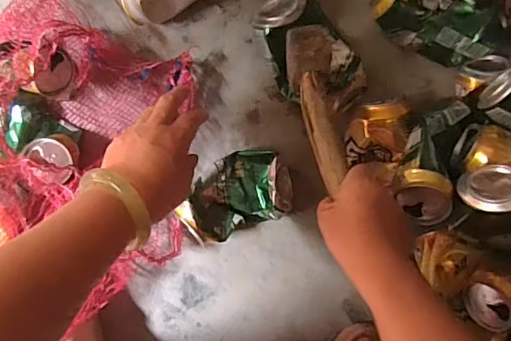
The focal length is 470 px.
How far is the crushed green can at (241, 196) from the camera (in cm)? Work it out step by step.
Edges: (177, 218), (289, 170)
Physical span ≈ 13.9 cm
Apparent span = sqrt((289 - 177)^2 + (218 - 170)^2) = 122 px
Distance from the camera = focal length * physical span / apparent span = 470 * 13.9 / 122 = 53.5 cm
